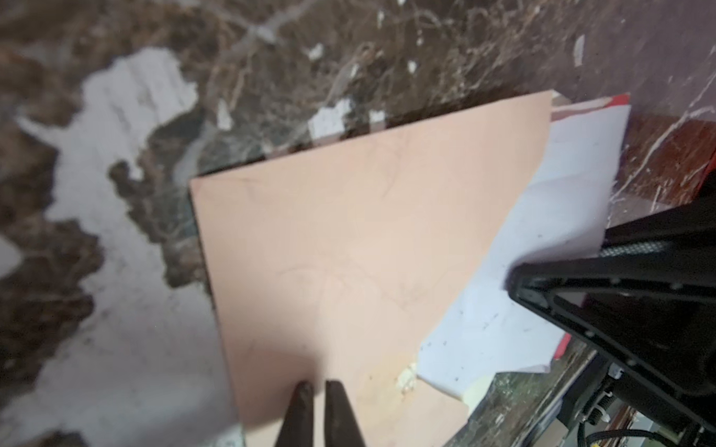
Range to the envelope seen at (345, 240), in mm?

~89 mm

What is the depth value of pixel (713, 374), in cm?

~13.7 cm

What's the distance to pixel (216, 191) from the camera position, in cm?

~6.3 cm

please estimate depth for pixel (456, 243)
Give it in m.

~0.121 m

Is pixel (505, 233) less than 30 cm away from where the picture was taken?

yes

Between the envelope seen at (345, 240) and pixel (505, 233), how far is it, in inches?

~3.0 in

